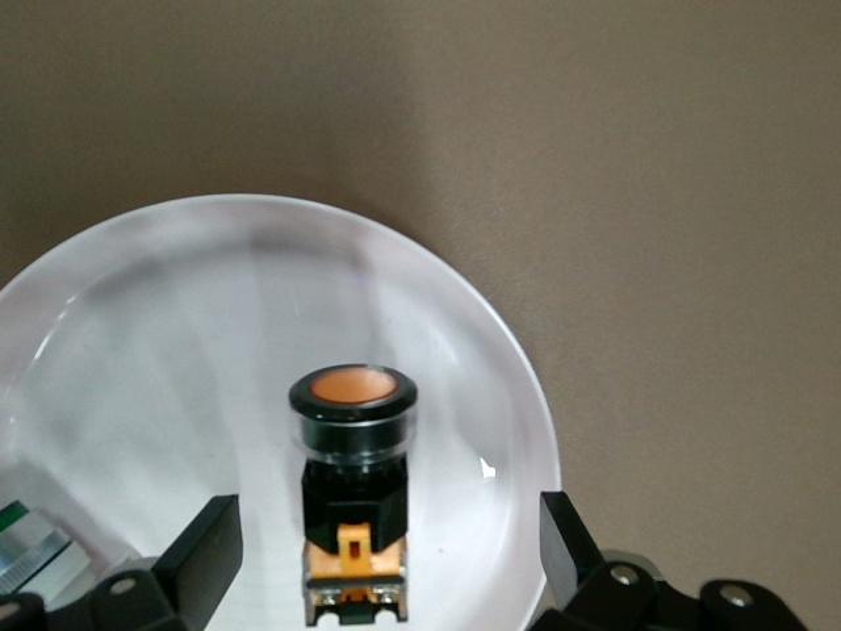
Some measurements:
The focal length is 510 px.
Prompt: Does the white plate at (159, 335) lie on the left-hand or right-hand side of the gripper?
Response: Left

